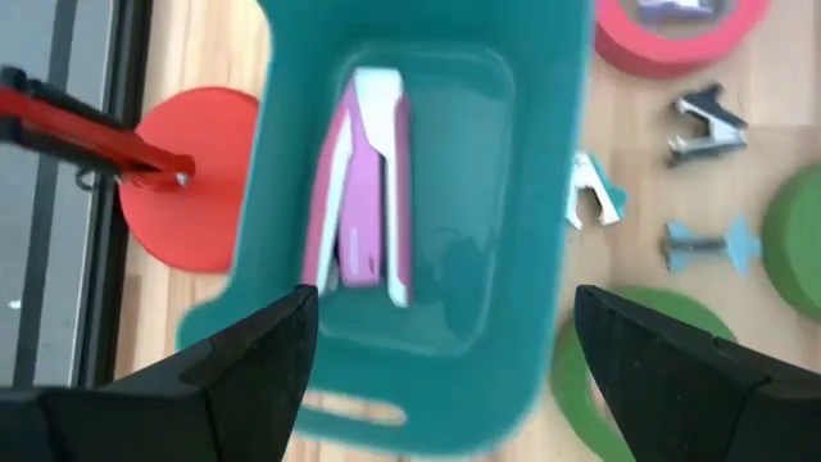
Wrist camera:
Q1. If I'm facing the camera, should I look to my left or right of the pink stapler to find the green tape roll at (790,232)?
A. right B. left
A1. B.

Q2. Would it be false to say the pink stapler is to the left of the green tape roll from the camera's view?
A. yes B. no
A2. B.

